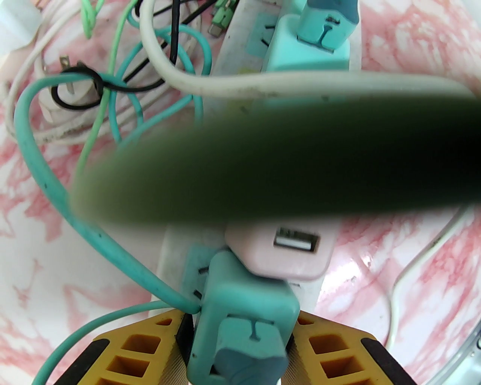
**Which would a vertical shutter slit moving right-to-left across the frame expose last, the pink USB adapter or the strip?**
The strip.

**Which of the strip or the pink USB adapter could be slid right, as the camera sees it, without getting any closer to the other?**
The pink USB adapter.

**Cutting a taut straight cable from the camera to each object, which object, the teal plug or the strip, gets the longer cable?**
The strip.

